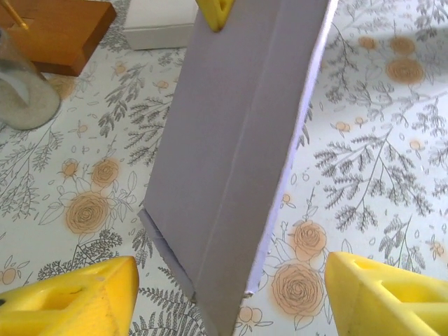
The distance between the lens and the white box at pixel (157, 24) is 31.5 centimeters.
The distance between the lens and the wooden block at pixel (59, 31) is 34.5 centimeters.
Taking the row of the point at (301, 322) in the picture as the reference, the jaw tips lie above it.
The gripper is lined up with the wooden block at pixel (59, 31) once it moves 21.6 centimeters left and 7.8 centimeters up.
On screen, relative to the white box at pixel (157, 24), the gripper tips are lower.
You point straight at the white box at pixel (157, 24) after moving 8.3 centimeters left and 8.5 centimeters up.
